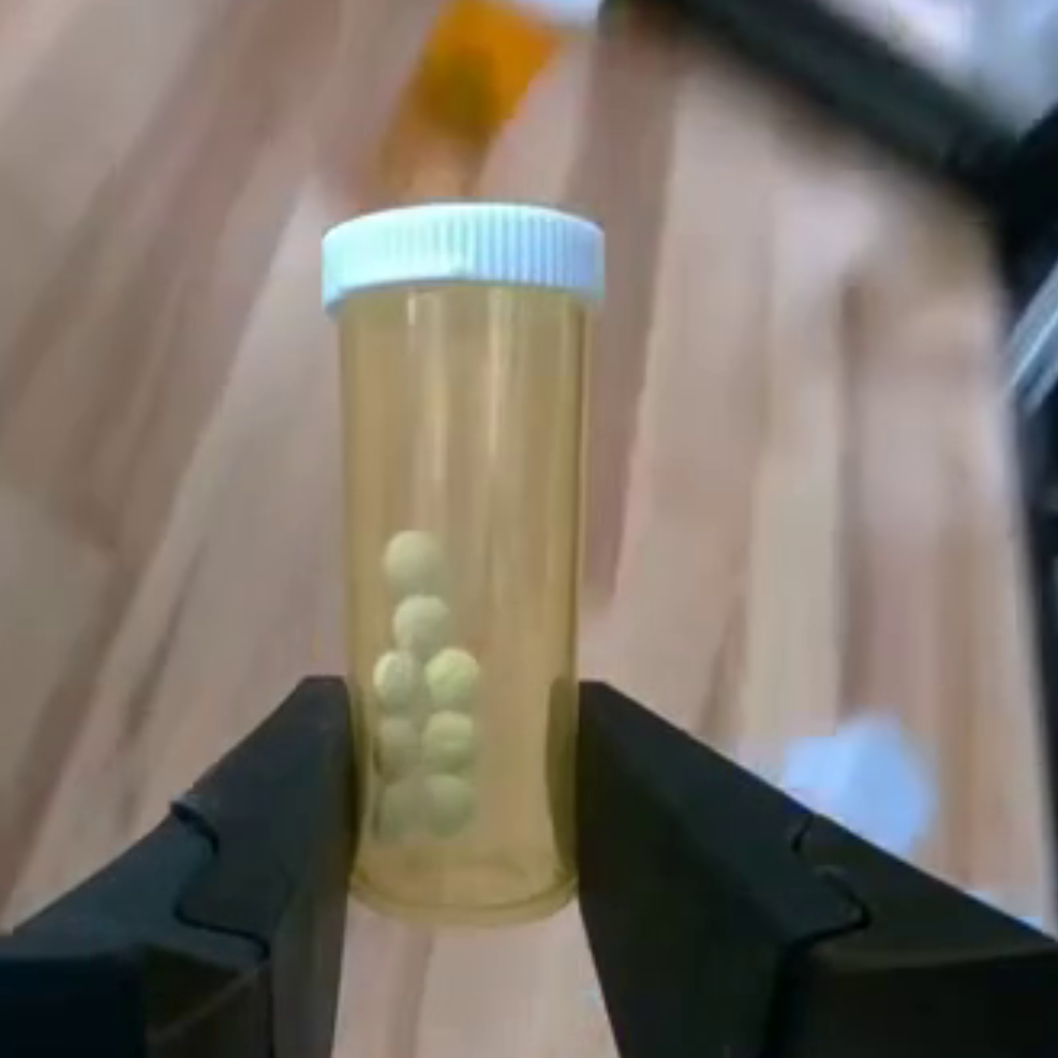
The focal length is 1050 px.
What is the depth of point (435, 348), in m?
0.10
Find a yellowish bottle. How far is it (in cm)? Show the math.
Position in the image: (461, 281)
Edge pixels: (461, 204), (461, 921)
Apparent size = 921 − 204 = 717 px
Physical size ≈ 6.6 cm
Distance = focal length × physical size / apparent size = 1050 × 6.6 / 717 = 9.7 cm
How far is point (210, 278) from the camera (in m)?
0.31
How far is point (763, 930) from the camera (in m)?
0.06
